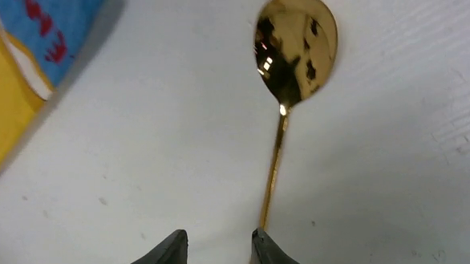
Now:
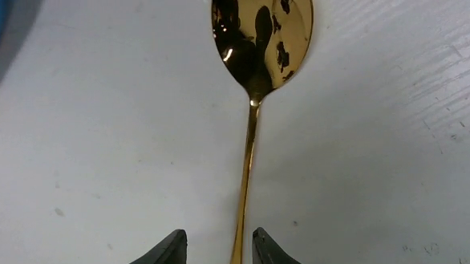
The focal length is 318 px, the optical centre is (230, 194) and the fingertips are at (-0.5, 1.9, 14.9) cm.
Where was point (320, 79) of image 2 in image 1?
[342, 93]
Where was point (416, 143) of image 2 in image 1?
[425, 154]
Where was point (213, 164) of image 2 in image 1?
[243, 165]
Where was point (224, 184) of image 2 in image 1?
[251, 185]
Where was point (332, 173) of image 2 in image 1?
[349, 178]
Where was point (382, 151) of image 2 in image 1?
[394, 160]
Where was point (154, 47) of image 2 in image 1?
[203, 60]
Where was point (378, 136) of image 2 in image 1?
[392, 146]
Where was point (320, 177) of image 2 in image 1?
[338, 182]
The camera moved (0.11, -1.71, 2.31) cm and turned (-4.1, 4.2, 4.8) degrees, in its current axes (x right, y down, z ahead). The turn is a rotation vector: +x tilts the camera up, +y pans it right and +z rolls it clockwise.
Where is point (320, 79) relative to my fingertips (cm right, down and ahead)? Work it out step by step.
Match in image 1: (342, 93)
Lens distortion: small
Corrected for the turn = (342, 93) rotated by (4.1, -4.2, -4.8) degrees = (309, 62)
Parallax in y = 62 − 79 = -17 px
Pixels from centre = 62 − 194 = -132 px
Depth = (focal length × move down − pixels from centre × move ahead) ÷ parallax = (318 × (-1.71) − (-132) × 2.31) ÷ (-17) = (-543.78 − (-304.92)) ÷ (-17) = -238.86 ÷ (-17) = 14.1 cm
Right of the camera = (x − centre x) × depth ÷ focal length = (320 − 230) × 14.1 ÷ 318 = 4.0 cm
Down from the camera = (y − centre y) × depth ÷ focal length = (79 − 194) × 14.1 ÷ 318 = -5.1 cm
Offset = (right, down, depth) − fingertips = (4.0, -5.1, 14.1) − (-0.5, 1.9, 14.9) = (4.5, -7.0, -0.8) cm
Between the fingers? no
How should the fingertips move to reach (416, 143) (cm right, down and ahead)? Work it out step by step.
Match in image 1: (425, 154)
Lens distortion: small
Corrected for the turn = (425, 154) rotated by (4.1, -4.2, -4.8) degrees = (392, 118)
Parallax in y = 118 − 143 = -25 px
Pixels from centre = 118 − 194 = -76 px
Depth = (focal length × move down − pixels from centre × move ahead) ÷ parallax = (318 × (-1.71) − (-76) × 2.31) ÷ (-25) = (-543.78 − (-175.56)) ÷ (-25) = -368.22 ÷ (-25) = 14.7 cm
Right of the camera = (x − centre x) × depth ÷ focal length = (416 − 230) × 14.7 ÷ 318 = 8.6 cm
Down from the camera = (y − centre y) × depth ÷ focal length = (143 − 194) × 14.7 ÷ 318 = -2.4 cm
Offset = (right, down, depth) − fingertips = (8.6, -2.4, 14.7) − (-0.5, 1.9, 14.9) = (9.1, -4.3, -0.2) cm
Between the fingers? no
